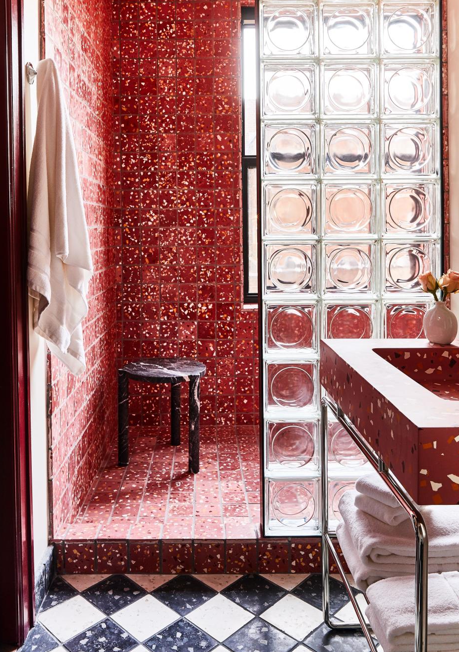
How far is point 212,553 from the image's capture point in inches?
94.9

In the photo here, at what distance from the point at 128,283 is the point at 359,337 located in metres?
2.00

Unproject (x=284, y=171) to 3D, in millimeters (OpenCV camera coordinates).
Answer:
(192, -542, 2243)

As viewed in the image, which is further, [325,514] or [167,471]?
[167,471]

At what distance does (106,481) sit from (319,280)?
154cm

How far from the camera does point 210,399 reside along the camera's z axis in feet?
13.2

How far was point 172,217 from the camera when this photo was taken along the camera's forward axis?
3.89m

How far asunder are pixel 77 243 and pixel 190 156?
187 cm

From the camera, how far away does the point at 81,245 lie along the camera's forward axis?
2.16 metres

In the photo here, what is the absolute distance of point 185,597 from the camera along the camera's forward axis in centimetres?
225

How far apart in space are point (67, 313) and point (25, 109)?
26.1 inches

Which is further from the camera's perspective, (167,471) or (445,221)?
(167,471)

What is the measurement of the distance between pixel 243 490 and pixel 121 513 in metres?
0.59

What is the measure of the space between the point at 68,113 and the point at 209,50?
1660 millimetres

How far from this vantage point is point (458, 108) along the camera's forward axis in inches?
85.3

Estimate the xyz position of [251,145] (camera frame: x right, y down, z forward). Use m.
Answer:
(0.13, -1.10, 3.92)

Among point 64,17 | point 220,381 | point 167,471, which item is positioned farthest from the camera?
point 220,381

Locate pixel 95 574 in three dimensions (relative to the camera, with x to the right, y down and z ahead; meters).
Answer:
(-0.50, 0.93, 2.41)

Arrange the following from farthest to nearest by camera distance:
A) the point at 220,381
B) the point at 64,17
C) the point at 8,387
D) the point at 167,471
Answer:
the point at 220,381, the point at 167,471, the point at 64,17, the point at 8,387

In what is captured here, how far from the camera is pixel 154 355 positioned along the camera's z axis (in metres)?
3.98

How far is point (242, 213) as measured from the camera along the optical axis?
154 inches

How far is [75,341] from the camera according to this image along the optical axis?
2196mm

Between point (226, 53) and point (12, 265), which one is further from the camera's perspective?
point (226, 53)
